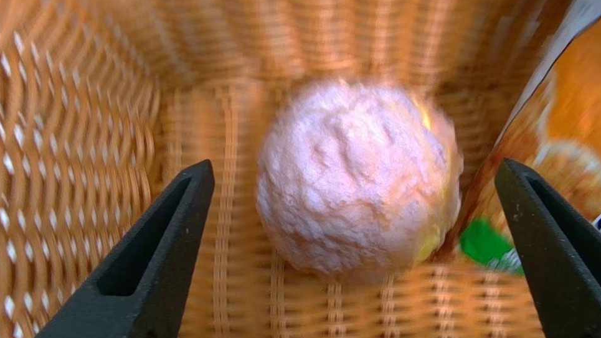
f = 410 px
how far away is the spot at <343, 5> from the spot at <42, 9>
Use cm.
9.8 centimetres.

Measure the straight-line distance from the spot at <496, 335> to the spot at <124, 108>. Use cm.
18.1 centimetres.

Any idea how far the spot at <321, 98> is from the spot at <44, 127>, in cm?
9.0 centimetres.

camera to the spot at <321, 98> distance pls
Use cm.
12.1 centimetres.

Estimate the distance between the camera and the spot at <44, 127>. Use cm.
13.5 centimetres.

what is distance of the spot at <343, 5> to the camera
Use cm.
14.8 centimetres.

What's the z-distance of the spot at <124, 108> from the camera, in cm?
16.8 centimetres.

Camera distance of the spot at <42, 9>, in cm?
13.1 centimetres.

